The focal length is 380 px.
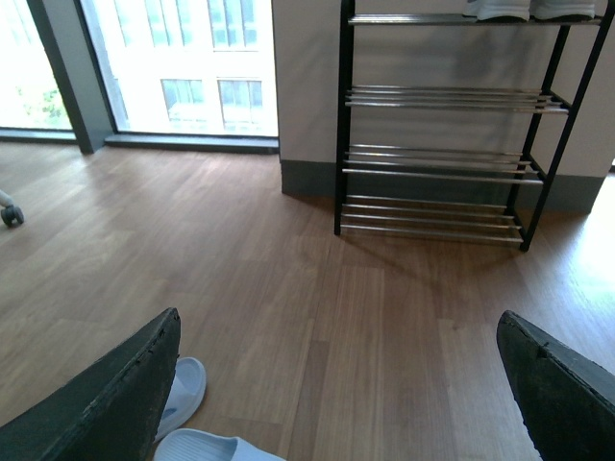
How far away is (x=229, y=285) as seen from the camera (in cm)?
89.6

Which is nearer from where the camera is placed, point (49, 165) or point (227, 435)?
point (227, 435)

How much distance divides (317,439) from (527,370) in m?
0.583

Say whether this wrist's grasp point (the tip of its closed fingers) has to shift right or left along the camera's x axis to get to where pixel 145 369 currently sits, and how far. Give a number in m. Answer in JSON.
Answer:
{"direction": "left", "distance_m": 0.042}

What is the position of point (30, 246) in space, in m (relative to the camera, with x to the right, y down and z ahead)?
(-0.760, 0.032, 1.039)

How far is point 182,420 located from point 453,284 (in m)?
0.635

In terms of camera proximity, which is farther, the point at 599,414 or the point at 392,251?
the point at 392,251

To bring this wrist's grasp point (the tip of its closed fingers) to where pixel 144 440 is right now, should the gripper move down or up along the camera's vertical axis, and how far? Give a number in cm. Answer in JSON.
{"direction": "down", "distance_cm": 2.2}

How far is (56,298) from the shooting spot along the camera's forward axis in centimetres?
87.0

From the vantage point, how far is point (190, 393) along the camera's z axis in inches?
25.07

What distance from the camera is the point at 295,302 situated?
847 millimetres

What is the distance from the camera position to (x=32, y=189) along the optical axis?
1332 millimetres

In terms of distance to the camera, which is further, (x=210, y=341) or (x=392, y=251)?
(x=392, y=251)

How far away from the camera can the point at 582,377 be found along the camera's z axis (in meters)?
0.073

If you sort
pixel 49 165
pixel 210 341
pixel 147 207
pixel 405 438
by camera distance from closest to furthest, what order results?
pixel 405 438, pixel 210 341, pixel 147 207, pixel 49 165

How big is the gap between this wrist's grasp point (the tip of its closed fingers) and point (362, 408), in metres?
0.603

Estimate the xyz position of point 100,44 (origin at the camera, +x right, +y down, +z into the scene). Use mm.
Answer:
(-901, -829, 1651)

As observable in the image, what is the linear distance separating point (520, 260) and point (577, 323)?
224 millimetres

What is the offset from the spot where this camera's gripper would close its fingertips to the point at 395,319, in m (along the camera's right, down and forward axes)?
(0.176, 0.154, 0.698)

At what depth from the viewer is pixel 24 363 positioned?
722mm

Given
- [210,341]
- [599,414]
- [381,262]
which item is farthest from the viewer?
[381,262]

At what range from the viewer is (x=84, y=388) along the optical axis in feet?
0.223

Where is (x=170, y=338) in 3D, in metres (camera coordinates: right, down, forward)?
(-0.032, 0.025, 0.091)

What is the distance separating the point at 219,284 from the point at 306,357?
29.1 centimetres

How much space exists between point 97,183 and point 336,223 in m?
0.902

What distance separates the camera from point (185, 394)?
63.6 centimetres

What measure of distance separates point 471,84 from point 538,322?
2.005 ft
